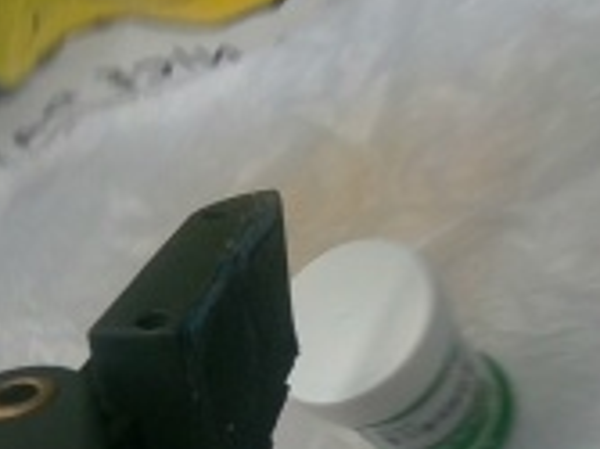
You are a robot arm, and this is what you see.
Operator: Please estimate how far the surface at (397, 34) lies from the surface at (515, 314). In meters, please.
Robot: Roughly 0.15 meters
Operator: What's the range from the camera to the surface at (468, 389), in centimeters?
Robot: Roughly 18 centimeters
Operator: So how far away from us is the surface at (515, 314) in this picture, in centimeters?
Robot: Roughly 21 centimeters
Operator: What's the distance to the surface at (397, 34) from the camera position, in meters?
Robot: Roughly 0.32 meters
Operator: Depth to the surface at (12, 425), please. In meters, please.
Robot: Roughly 0.08 meters
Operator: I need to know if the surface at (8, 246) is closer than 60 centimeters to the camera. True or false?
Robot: True
